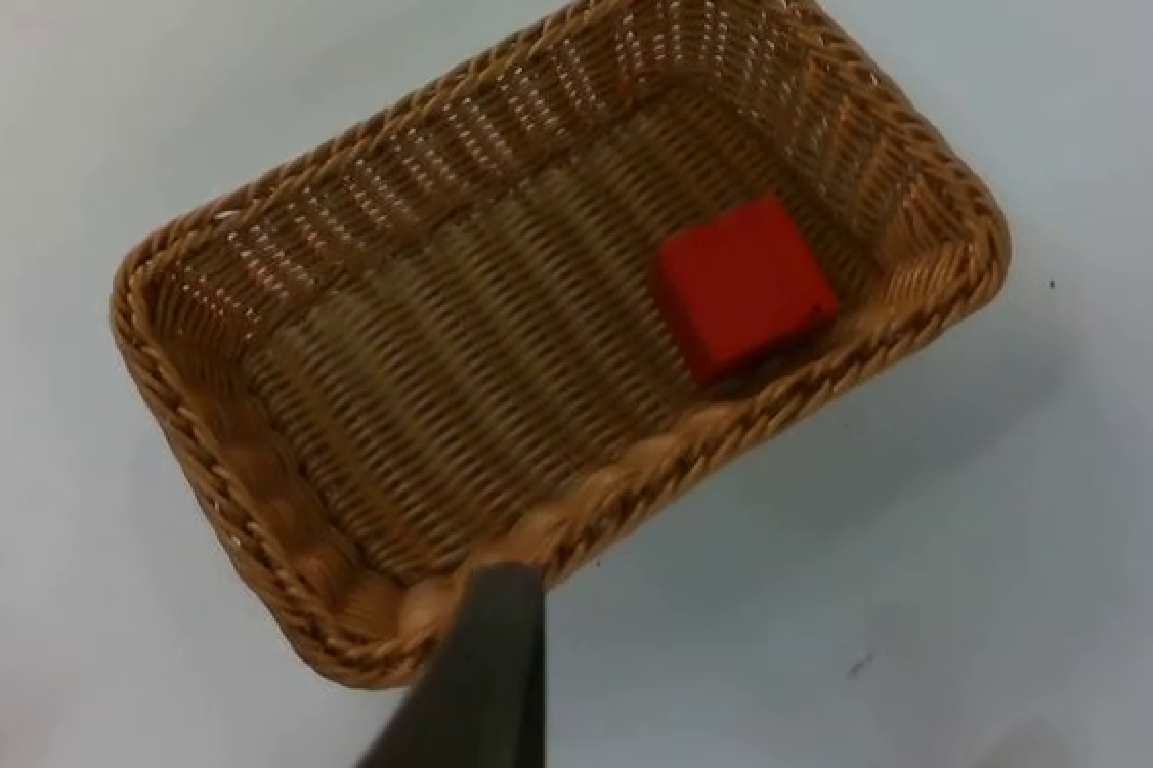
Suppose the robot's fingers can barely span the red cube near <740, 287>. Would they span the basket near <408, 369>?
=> No
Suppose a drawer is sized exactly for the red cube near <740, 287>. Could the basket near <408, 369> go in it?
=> No
